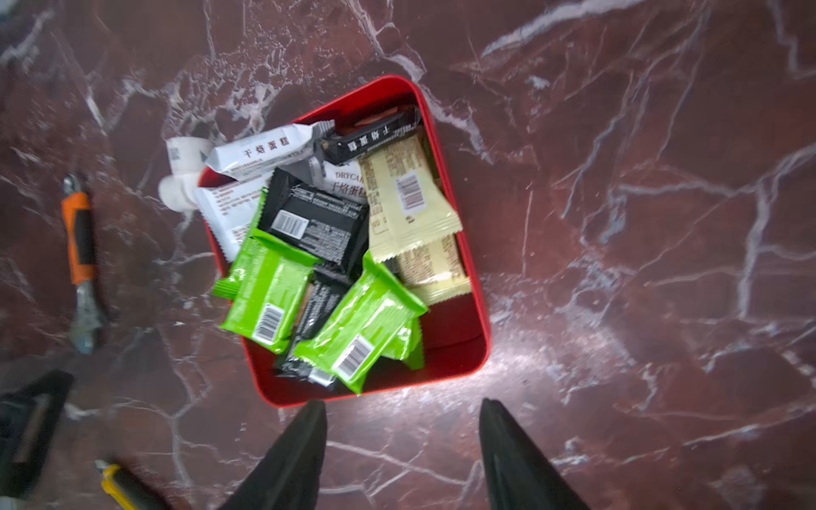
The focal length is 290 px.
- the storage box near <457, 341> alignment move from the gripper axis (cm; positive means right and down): (+5, +8)
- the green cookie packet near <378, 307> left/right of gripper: left
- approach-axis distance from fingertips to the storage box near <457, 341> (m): 0.12
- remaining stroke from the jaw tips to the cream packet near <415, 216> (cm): 10
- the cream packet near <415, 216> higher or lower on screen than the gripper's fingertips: higher
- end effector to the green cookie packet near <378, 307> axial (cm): 9
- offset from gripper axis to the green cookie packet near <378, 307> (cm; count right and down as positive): (-2, +3)
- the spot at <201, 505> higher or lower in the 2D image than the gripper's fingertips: lower
